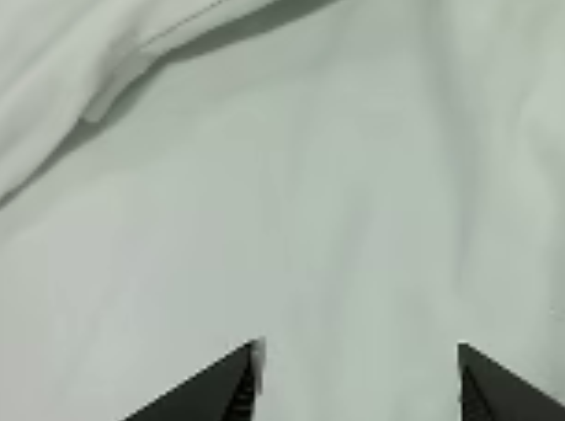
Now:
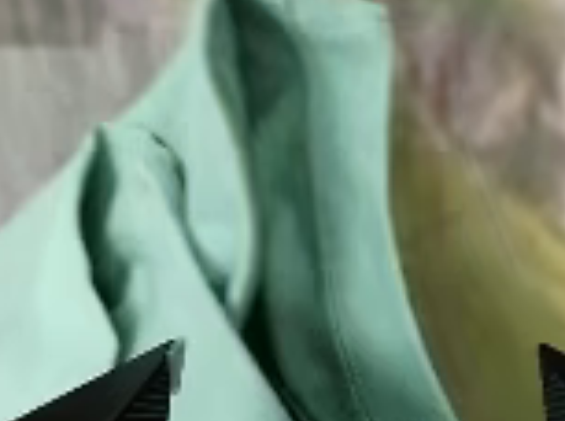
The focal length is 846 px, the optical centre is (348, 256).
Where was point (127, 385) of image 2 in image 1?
on the gripper
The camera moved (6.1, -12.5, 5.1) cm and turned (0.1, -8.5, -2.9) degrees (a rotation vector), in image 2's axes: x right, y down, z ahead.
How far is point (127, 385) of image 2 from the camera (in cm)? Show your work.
In image 1: it moves with the camera, so can't triangulate
Depth by eye: about 16.8 cm
